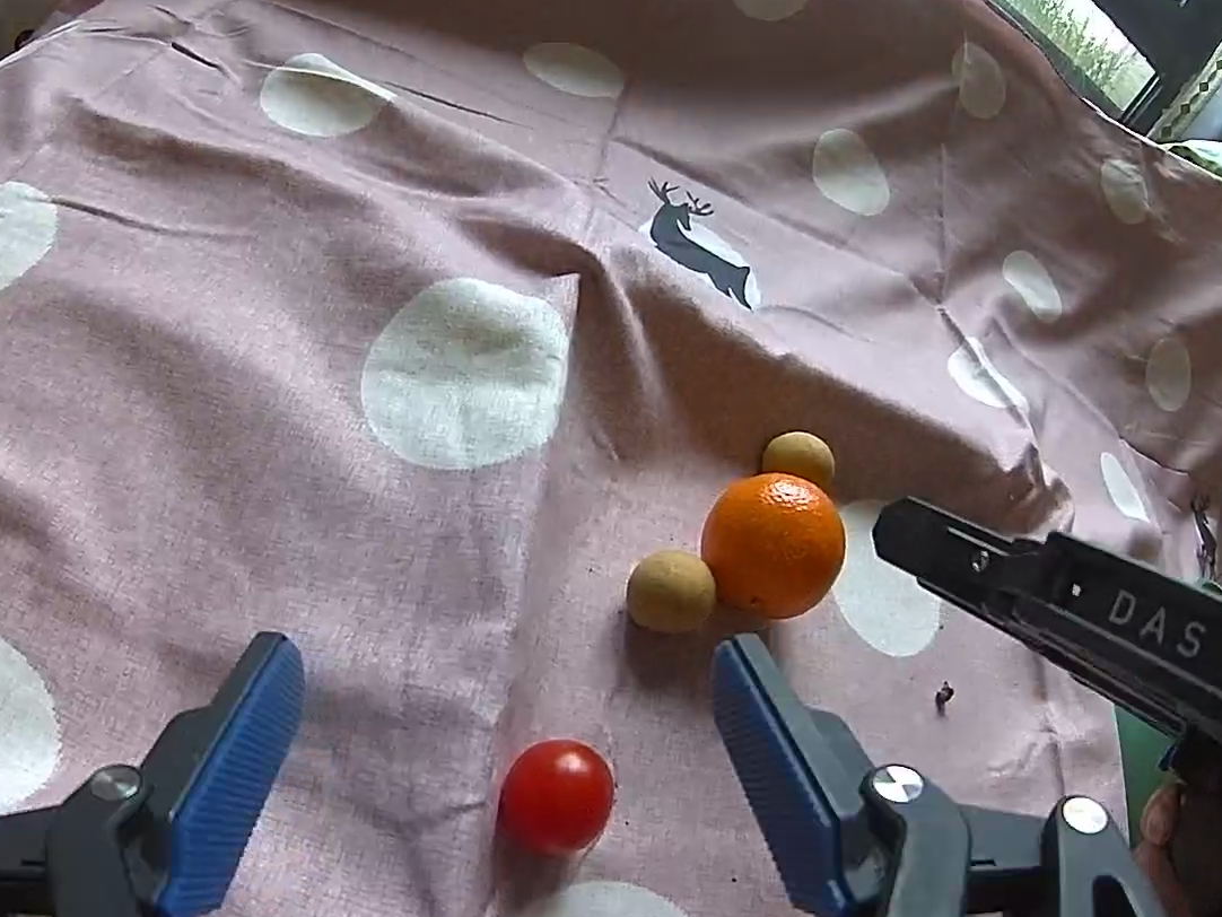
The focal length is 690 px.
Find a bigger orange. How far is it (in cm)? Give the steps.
Pixel: (775, 540)
Endpoints: (754, 611), (793, 475)
Span in pixels = √((793 − 754)² + (611 − 475)²) = 141 px
True span ≈ 4.4 cm
Depth = focal length × true span ÷ span in pixels = 690 × 4.4 ÷ 141 = 21.5 cm
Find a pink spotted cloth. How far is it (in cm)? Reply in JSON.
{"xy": [374, 280], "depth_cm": 22.2}
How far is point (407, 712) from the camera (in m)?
0.141
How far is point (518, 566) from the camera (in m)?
0.164
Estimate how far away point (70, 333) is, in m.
0.185
